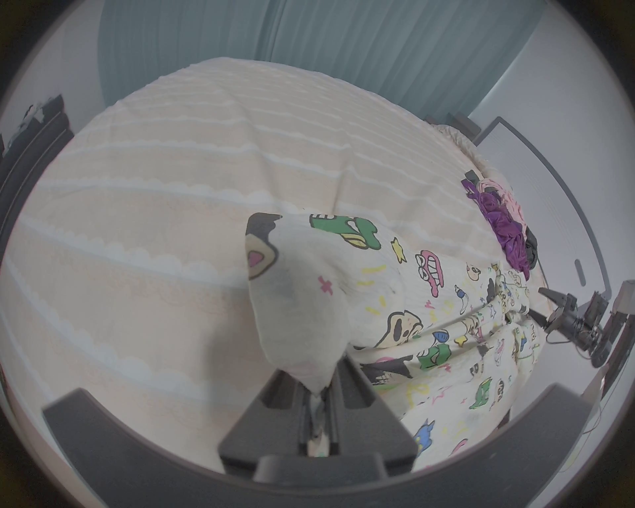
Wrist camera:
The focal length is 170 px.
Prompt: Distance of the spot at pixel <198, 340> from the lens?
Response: 3.5 in

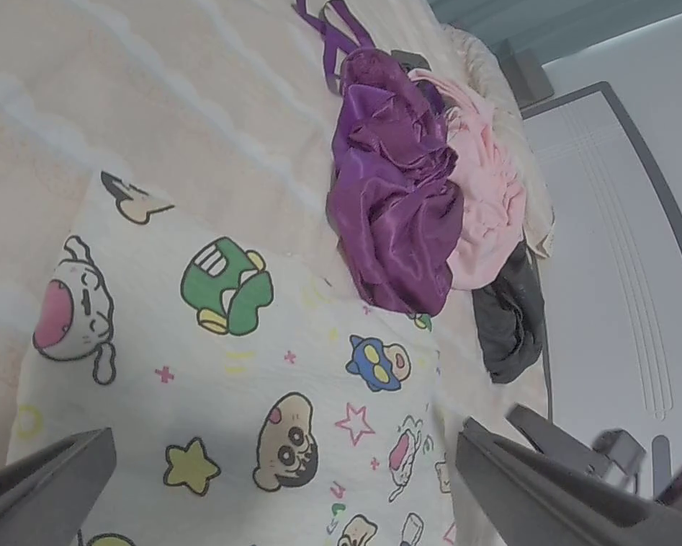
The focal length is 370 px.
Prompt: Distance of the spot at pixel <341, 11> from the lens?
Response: 15.2 in

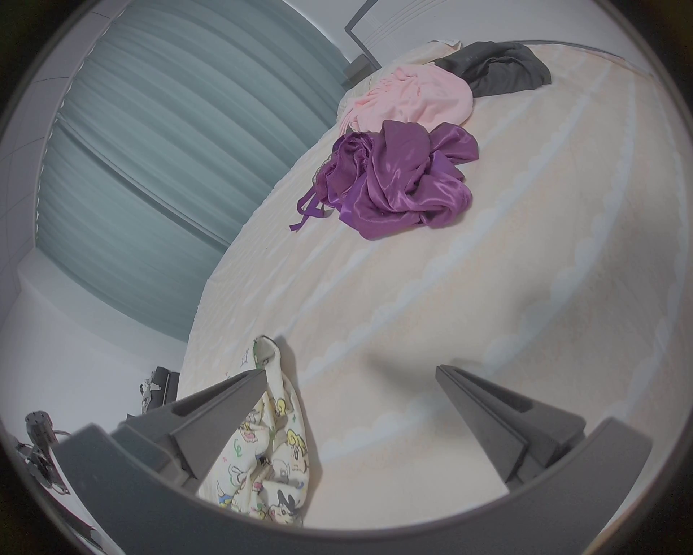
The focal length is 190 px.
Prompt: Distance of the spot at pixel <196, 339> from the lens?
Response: 25.7 in

